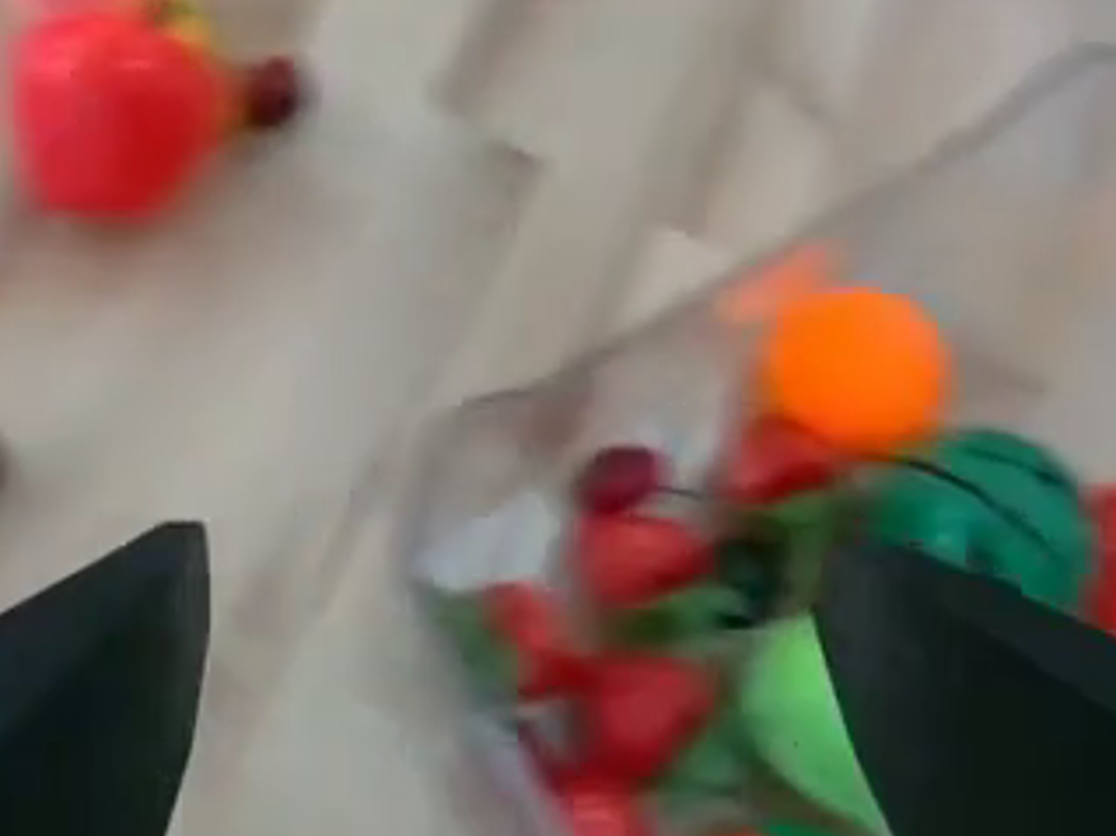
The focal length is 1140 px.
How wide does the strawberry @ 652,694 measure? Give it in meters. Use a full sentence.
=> The breadth of the strawberry @ 652,694 is about 0.033 meters.
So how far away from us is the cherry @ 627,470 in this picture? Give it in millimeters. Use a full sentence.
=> From the viewpoint of this photo, the cherry @ 627,470 is 316 millimeters away.
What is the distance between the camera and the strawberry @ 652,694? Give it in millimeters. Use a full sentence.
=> Seen from the camera, the strawberry @ 652,694 lies at a depth of 283 millimeters.
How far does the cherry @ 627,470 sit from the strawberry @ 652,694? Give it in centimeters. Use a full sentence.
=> The estimated distance from the cherry @ 627,470 to the strawberry @ 652,694 is 6.3 centimeters.
